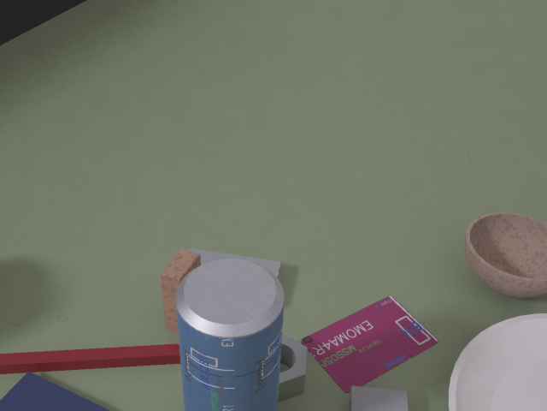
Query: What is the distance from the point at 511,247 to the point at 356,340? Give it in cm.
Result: 16.3
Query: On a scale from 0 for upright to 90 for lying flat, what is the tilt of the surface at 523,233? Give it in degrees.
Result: 20
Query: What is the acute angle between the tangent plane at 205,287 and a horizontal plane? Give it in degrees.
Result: 0
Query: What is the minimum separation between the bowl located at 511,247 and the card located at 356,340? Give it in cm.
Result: 5.8
